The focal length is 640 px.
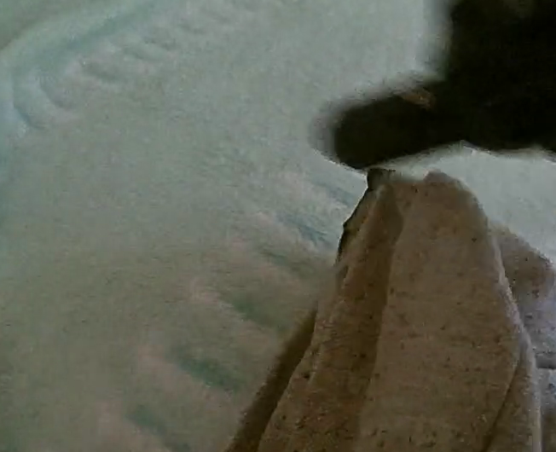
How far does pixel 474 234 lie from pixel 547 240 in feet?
0.384

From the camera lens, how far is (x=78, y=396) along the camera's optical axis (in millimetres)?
169

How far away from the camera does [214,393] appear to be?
0.178 metres

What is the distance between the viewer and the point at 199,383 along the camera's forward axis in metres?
0.179

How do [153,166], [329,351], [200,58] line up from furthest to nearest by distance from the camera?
[200,58]
[153,166]
[329,351]

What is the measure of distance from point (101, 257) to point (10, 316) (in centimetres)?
3.8

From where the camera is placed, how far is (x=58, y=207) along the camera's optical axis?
221mm

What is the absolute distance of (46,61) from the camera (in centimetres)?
28.7

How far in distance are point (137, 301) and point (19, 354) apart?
0.136 feet

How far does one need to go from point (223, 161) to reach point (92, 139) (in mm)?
55

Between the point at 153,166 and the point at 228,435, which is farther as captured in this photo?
the point at 153,166

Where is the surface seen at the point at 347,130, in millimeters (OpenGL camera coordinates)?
(19, 28, -179)

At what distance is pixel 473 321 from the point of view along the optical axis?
0.470 feet

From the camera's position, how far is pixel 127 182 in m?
0.236

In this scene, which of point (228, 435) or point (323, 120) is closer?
point (228, 435)

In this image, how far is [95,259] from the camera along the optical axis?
0.206m

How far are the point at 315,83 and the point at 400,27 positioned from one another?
0.356ft

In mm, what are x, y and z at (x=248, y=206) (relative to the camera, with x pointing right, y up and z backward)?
(-11, 7, -237)

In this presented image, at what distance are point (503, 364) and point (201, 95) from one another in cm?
19.6

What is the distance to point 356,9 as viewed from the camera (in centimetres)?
39.1

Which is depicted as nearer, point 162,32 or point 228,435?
point 228,435

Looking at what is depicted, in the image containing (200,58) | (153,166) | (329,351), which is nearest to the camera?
(329,351)

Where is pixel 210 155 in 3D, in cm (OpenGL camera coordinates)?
(-2.7, 2.9, -25.6)
